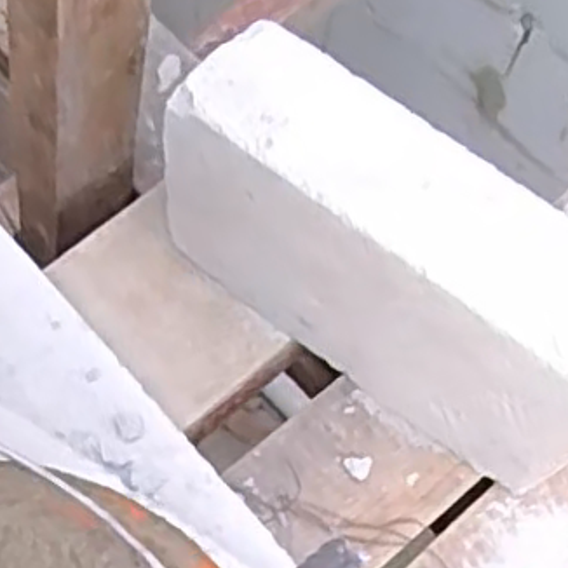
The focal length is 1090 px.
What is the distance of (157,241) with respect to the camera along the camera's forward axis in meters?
0.76

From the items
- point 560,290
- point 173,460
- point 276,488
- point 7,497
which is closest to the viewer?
point 7,497

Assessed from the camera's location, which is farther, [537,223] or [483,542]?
[483,542]

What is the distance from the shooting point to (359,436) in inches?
28.42

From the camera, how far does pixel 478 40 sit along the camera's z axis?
143.8cm

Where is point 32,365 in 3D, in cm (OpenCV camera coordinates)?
(-15.0, 4.8, 64.2)

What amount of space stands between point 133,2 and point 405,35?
88.7 cm

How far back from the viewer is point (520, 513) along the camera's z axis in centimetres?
72.4

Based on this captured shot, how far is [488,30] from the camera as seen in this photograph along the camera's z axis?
1.42 m

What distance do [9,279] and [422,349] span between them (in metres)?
0.26

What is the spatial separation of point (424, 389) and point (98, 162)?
0.28 m

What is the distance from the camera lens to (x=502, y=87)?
1.46 metres

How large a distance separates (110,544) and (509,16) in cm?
112.7

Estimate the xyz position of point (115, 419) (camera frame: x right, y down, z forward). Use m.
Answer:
(-0.099, 0.080, 0.633)

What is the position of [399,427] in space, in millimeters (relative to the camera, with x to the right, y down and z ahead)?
(78, 97, 727)

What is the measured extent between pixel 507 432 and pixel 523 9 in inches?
33.50

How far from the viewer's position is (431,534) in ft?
2.33

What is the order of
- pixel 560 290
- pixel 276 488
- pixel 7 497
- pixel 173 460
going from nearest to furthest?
1. pixel 7 497
2. pixel 560 290
3. pixel 173 460
4. pixel 276 488

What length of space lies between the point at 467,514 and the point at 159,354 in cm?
23.4

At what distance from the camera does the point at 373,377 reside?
27.53 inches

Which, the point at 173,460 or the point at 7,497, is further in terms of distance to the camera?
the point at 173,460

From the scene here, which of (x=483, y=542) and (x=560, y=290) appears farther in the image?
(x=483, y=542)

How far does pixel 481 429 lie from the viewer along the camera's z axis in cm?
64.6
